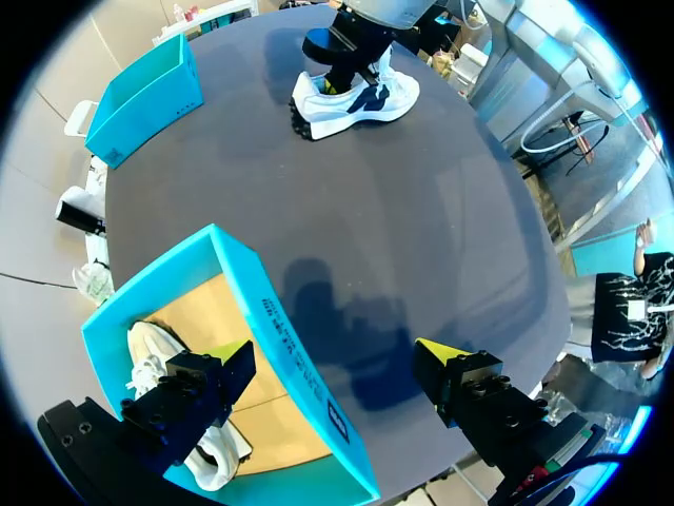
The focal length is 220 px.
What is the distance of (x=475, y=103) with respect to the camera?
61.7cm

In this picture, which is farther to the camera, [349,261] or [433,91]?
[433,91]

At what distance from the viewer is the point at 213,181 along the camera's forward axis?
337 mm

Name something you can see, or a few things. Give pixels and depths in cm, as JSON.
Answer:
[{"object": "white shoe", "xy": [354, 99], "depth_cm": 29.8}]

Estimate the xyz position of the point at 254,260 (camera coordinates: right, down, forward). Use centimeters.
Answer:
(-10.8, 0.4, 28.3)

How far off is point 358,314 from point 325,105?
0.329 m

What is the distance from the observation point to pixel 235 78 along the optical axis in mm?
387

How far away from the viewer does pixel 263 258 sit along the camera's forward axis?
32.3 centimetres

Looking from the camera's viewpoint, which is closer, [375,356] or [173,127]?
[375,356]

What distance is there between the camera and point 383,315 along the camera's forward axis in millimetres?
323

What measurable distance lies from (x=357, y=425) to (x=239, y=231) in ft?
1.212

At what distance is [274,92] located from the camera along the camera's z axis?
381 mm

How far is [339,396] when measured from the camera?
297 mm

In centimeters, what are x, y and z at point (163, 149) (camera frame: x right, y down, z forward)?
(-38.3, -24.3, 34.2)

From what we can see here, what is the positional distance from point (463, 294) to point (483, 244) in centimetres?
11.0

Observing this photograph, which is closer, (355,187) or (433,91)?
(355,187)

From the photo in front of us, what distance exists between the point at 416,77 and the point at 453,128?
0.197 metres

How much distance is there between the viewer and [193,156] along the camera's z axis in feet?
1.125
